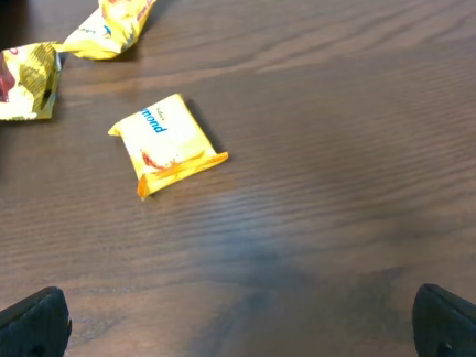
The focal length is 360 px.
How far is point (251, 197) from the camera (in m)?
0.230
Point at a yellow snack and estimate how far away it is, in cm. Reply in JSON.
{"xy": [19, 97], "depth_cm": 26.0}
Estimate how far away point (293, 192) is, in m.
0.230
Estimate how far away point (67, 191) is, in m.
0.247
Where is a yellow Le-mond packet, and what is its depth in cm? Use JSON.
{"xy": [170, 150], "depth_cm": 22.7}
